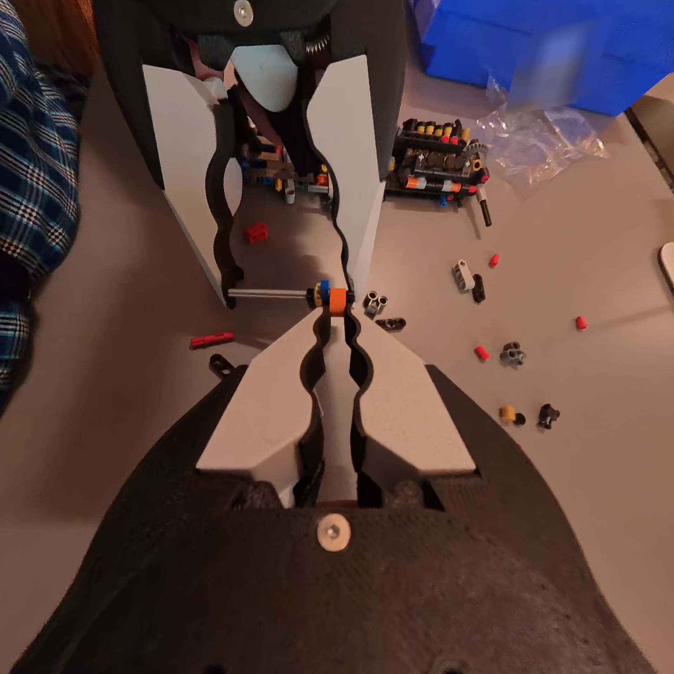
<question>depth check: the worktop at pixel (598,491) vs pixel (143,390), which is farther
1: pixel (143,390) 2: the worktop at pixel (598,491)</question>
<answer>2</answer>
<question>What's the depth to pixel (635,166)?
1: 32.7 cm 2: 56.6 cm 3: 97.7 cm</question>
<answer>1</answer>
<question>Depth check: which is nearer the camera, pixel (234,382) or pixel (549,504)?
1: pixel (549,504) 2: pixel (234,382)</question>
<answer>1</answer>
<question>What's nearer the camera in this picture, pixel (186,290) or pixel (589,231)?
1: pixel (186,290) 2: pixel (589,231)</question>
<answer>1</answer>
<question>Work out how far the worktop at pixel (598,491) is from pixel (589,231).
1: 23.2 cm 2: 33.5 cm 3: 16.0 cm</question>
<answer>1</answer>
<question>what depth is pixel (334,475) at
1: 3.5 cm 2: 33.3 cm 3: 7.4 cm 4: 15.7 cm</question>
<answer>4</answer>
